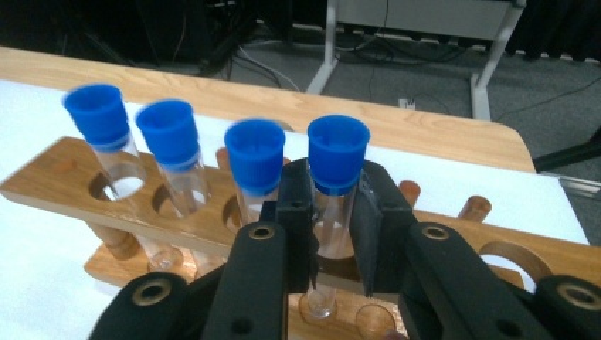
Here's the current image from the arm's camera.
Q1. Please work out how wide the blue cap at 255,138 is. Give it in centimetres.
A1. 1.2 centimetres

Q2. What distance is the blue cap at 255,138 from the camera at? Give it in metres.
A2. 0.073 metres

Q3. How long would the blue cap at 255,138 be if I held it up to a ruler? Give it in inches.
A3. 0.7 inches

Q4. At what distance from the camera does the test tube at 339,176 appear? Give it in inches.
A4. 2.8 inches

